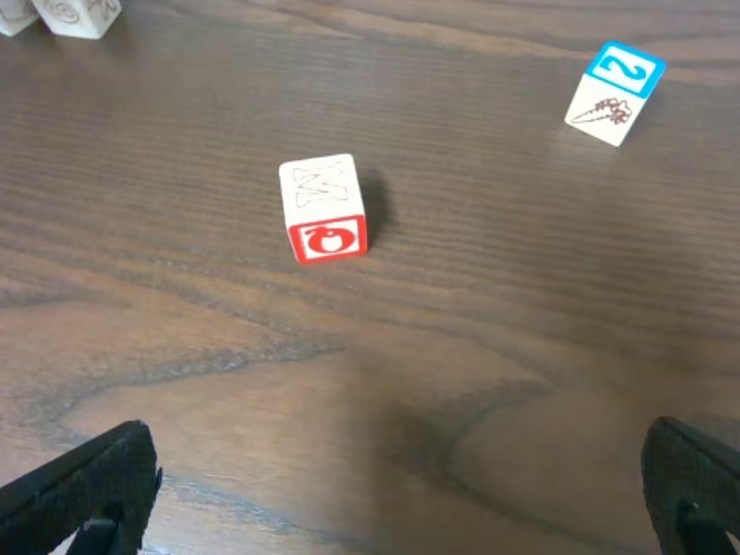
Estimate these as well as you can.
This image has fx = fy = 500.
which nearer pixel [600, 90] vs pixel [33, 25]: Pixel [600, 90]
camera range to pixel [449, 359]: 19.1 centimeters
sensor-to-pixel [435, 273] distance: 20.8 centimeters
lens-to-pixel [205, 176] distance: 23.7 centimeters
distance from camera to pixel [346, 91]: 25.9 centimeters
